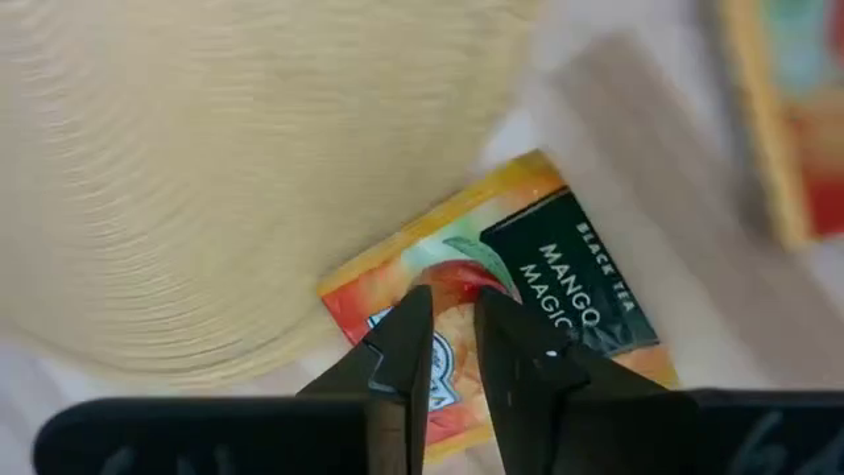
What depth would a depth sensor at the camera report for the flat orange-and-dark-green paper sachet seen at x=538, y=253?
10 cm
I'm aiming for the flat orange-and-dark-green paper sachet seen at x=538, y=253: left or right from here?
right
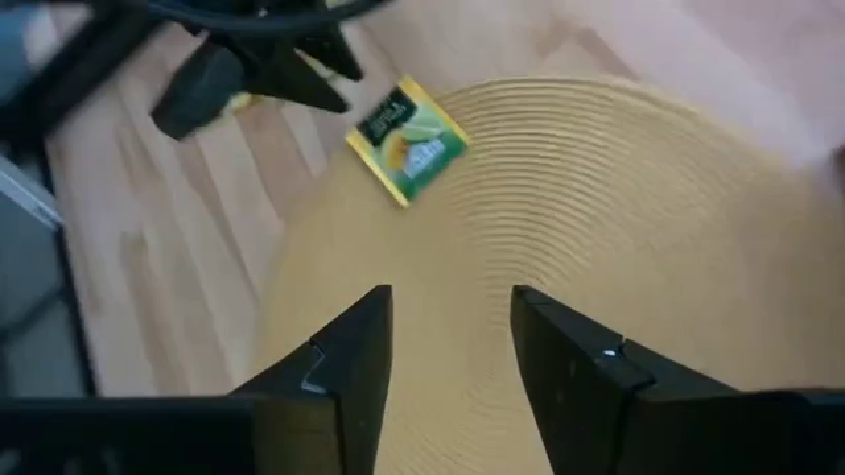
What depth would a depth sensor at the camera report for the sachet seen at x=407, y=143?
31 cm
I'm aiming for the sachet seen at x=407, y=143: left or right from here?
left
